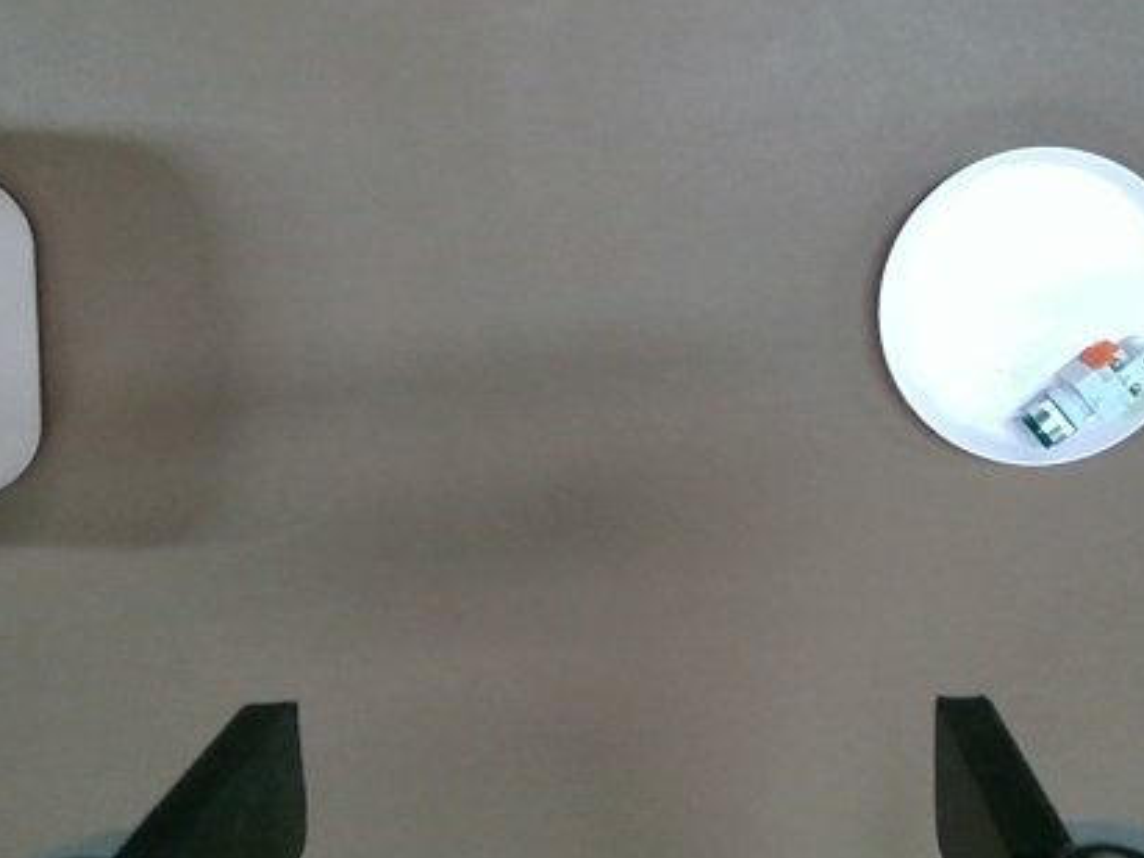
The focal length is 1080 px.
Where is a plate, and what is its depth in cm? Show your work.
Location: (1045, 254)
Endpoints: (1039, 148), (1039, 465)
Apparent size = 465 − 148 = 317 px
Physical size ≈ 18.3 cm
Distance from the camera = focal length × physical size / apparent size = 1080 × 18.3 / 317 = 62.3 cm
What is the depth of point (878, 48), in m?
0.616
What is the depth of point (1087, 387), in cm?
60.9
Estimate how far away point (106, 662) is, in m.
0.686
